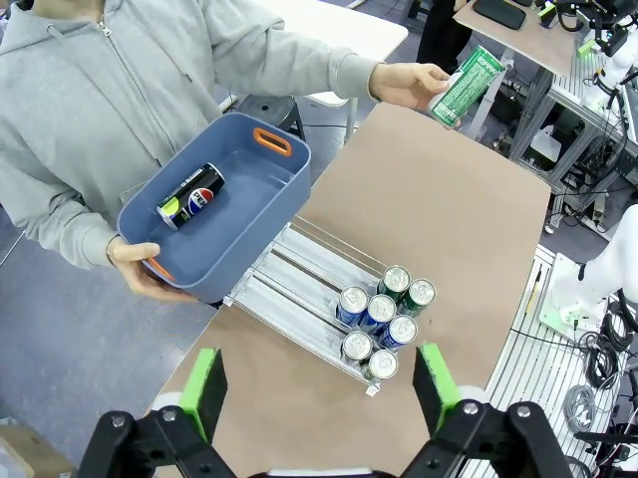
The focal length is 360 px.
<question>Need depth of the surface at [416, 20] from the camera. Reply in plain English.</question>
<answer>Looks like 271.3 cm.</answer>
<question>Need depth of the surface at [127, 24] from the camera. Reply in plain English.</question>
<answer>Looks like 42.5 cm.</answer>
<question>Need depth of the surface at [398, 215] from the camera. Reply in plain English.</question>
<answer>Looks like 87.2 cm.</answer>
<question>Need depth of the surface at [290, 355] from the camera. Reply in plain English.</question>
<answer>Looks like 72.6 cm.</answer>
<question>Need depth of the surface at [422, 140] from the camera. Reply in plain English.</question>
<answer>Looks like 97.8 cm.</answer>
<question>Need depth of the surface at [544, 323] from the camera. Reply in plain English.</question>
<answer>Looks like 87.5 cm.</answer>
<question>Is the surface at [554, 297] out past 50 cm from the camera?</question>
<answer>yes</answer>
<question>The surface at [544, 323] to the surface at [416, 20], how far? Reply in plain English.</question>
<answer>Somewhere around 288.6 cm.</answer>
